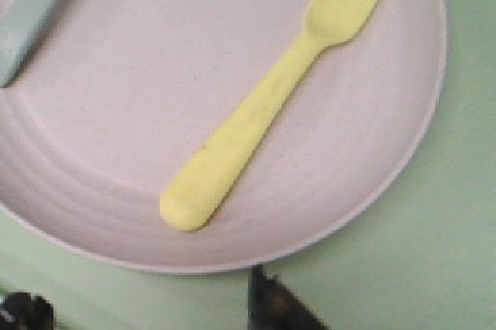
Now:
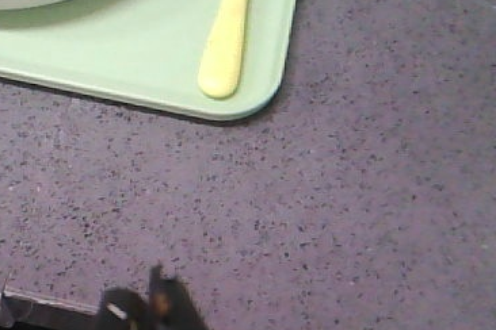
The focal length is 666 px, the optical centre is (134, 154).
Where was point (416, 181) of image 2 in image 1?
out of view
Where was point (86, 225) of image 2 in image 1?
out of view
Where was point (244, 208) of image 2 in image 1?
out of view
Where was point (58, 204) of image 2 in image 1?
out of view
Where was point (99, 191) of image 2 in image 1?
out of view
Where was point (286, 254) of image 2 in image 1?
out of view
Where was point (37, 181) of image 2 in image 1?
out of view
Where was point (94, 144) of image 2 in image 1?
out of view
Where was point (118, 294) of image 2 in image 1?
on the gripper
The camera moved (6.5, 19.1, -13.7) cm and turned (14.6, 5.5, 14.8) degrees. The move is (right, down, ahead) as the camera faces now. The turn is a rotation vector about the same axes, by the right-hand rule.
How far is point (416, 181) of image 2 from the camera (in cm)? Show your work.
In image 1: out of view, so can't triangulate
Estimated depth ≈ 34.1 cm
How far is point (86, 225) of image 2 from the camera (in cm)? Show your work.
In image 1: out of view, so can't triangulate
Estimated depth ≈ 32.9 cm
